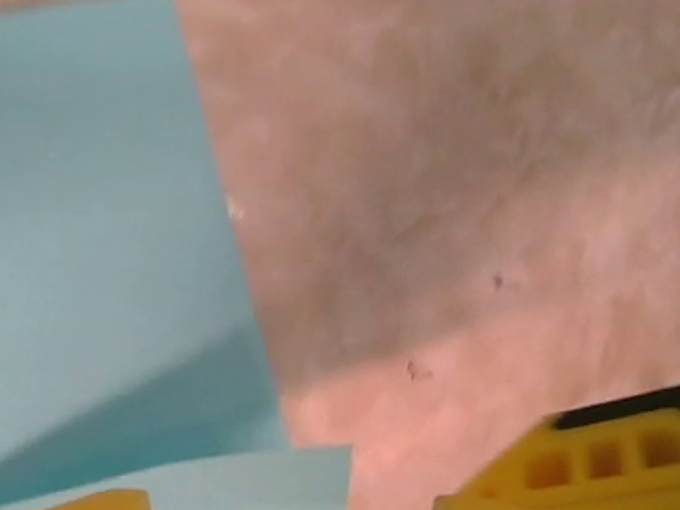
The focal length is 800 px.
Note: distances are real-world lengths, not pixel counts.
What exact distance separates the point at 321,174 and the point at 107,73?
7.1 centimetres

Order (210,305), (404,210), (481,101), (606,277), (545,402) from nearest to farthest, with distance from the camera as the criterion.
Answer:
(210,305) → (404,210) → (481,101) → (545,402) → (606,277)

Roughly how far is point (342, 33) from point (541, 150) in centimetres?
10.5

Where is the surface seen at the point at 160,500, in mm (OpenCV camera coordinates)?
(-46, 63, 200)

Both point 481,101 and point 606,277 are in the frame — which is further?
point 606,277

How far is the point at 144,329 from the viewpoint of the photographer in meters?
0.20

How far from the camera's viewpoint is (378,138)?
0.814ft

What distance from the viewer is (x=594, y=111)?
0.33 m

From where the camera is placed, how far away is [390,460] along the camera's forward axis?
0.835 ft

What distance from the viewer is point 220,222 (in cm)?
21.0

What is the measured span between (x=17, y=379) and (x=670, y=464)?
0.451ft

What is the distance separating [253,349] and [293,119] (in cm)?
6.6

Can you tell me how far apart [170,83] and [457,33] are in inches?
4.55

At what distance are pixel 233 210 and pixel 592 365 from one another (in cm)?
18.6

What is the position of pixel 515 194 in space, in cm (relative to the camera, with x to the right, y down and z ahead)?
(6.4, -2.2, 29.5)

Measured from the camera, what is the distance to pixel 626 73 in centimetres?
34.6

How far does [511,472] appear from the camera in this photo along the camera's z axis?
0.17 meters

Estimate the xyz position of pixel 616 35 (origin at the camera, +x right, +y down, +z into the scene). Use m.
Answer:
(0.116, -0.093, 0.341)

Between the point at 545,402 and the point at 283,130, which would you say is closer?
the point at 283,130

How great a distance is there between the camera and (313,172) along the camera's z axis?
0.23 m

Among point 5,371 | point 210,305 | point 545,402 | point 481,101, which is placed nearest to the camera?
point 5,371

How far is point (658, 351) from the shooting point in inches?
14.50

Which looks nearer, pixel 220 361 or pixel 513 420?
pixel 220 361
